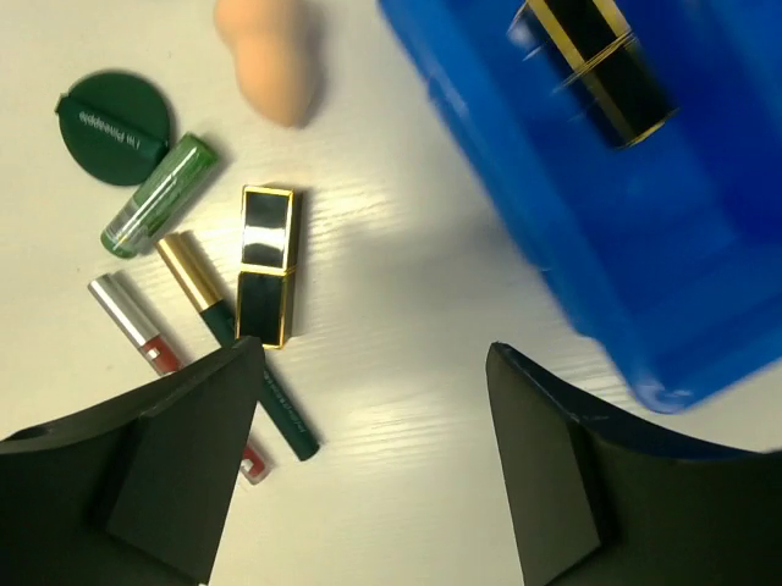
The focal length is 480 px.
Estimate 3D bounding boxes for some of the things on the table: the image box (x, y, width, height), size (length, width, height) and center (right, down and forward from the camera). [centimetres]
1. beige makeup sponge: [233, 34, 82, 93], [3.2, 3.0, 3.1], [-4.7, -8.9, 20.7] cm

